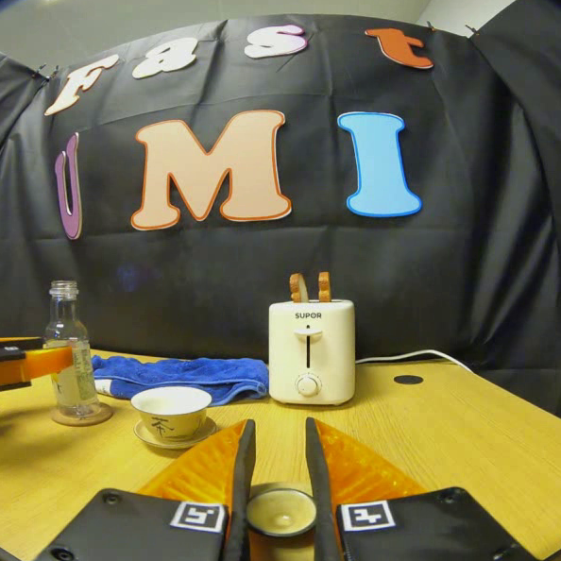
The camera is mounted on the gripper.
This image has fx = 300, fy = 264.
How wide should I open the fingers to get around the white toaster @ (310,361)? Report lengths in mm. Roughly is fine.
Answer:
~124 millimetres
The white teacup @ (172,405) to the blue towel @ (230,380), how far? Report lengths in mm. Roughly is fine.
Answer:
~172 millimetres
